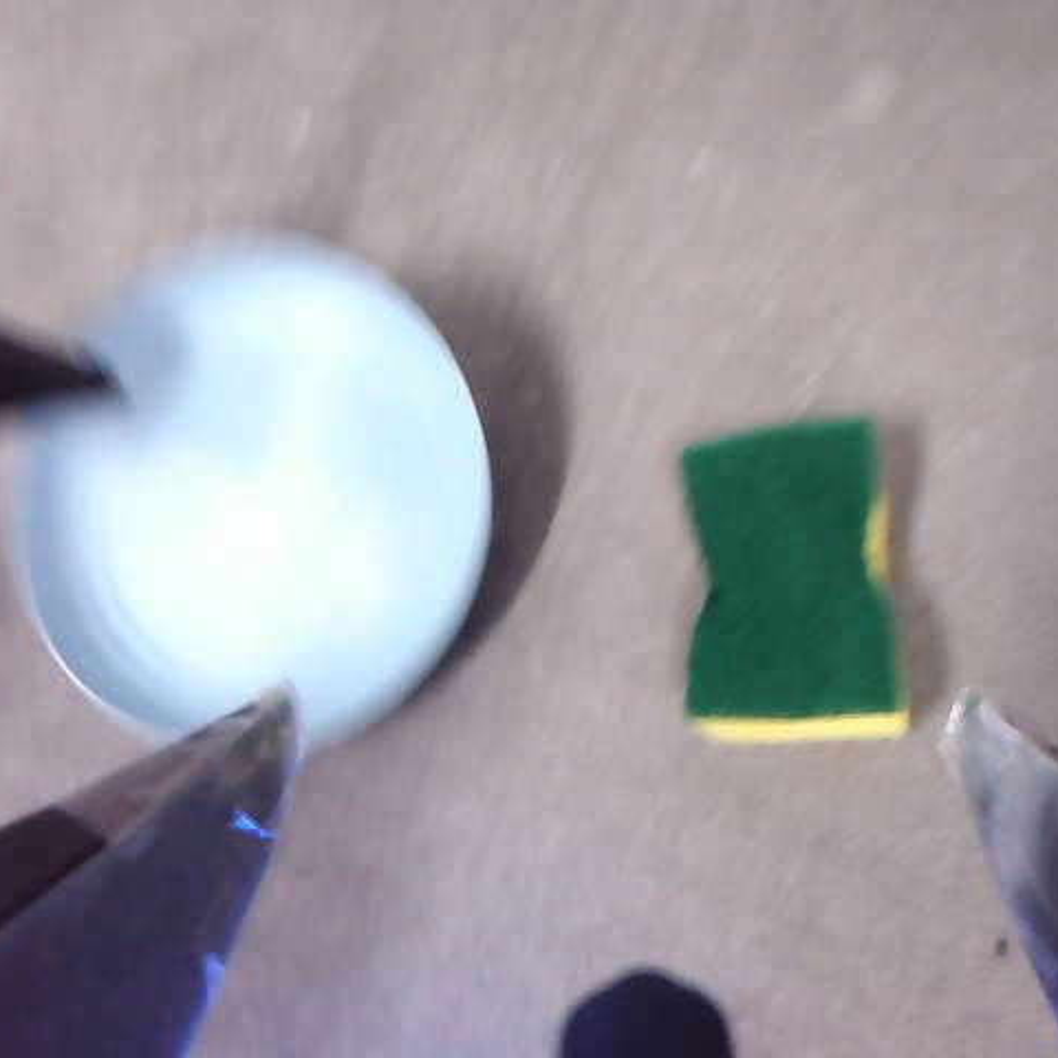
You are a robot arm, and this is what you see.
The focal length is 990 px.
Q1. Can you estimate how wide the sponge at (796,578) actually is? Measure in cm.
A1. 5.9 centimeters

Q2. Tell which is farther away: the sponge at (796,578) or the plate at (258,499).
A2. the plate

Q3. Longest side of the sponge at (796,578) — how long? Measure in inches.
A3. 4.0 inches

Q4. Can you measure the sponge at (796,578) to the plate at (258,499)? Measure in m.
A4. 0.246 meters

